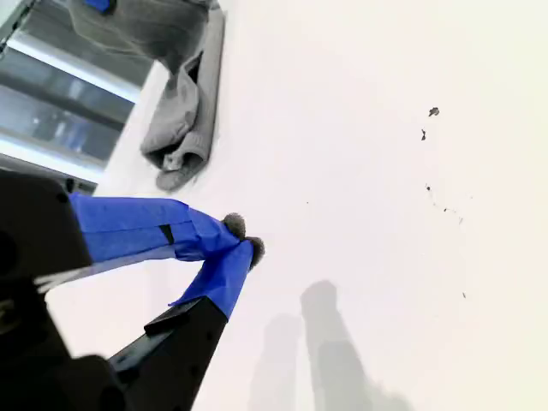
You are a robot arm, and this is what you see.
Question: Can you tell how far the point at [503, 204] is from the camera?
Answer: approx. 0.110m

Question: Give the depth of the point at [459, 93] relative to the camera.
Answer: approx. 0.133m

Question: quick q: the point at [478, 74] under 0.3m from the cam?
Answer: yes

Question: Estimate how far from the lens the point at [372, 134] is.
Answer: approx. 0.162m

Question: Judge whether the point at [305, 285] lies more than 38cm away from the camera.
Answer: no

